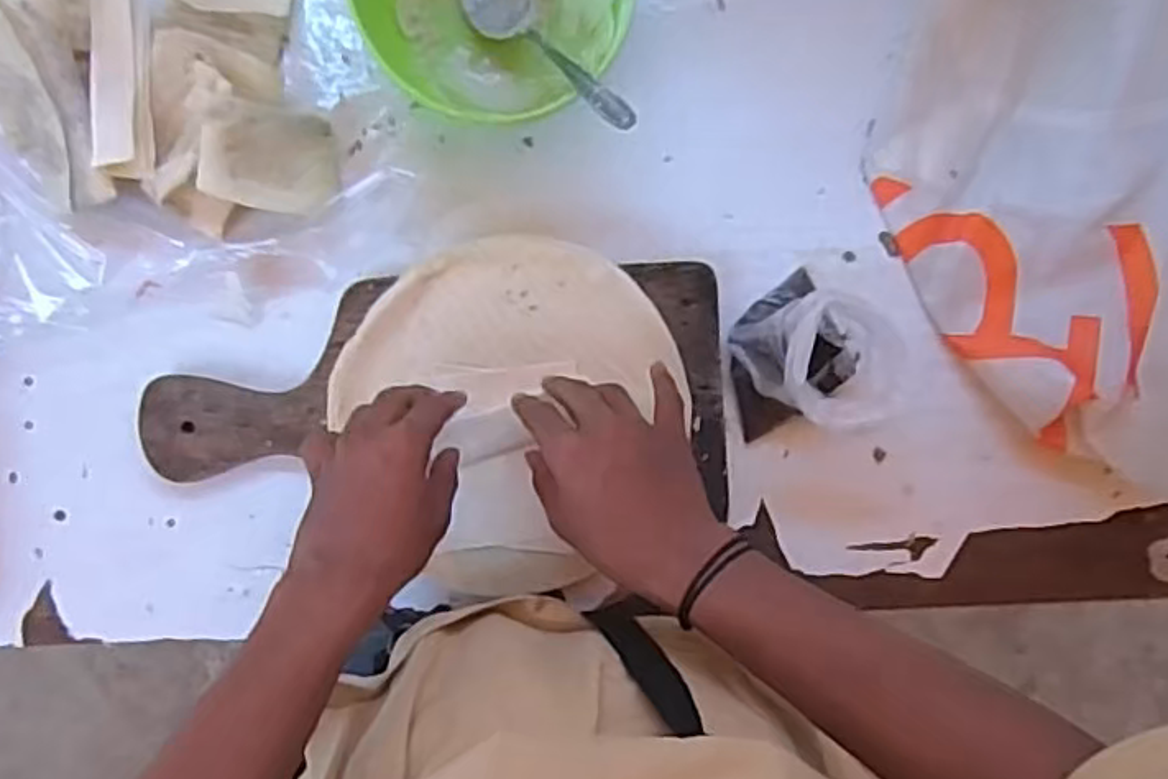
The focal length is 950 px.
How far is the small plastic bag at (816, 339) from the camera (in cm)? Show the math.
Opposite edges: (741, 316), (903, 399)
Actual span ~ 10.7 cm
Apparent span = sqrt((903 - 741)**2 + (399 - 316)**2) = 182 px
Distance from the camera = focal length * actual span / apparent span = 950 * 10.7 / 182 = 55.9 cm
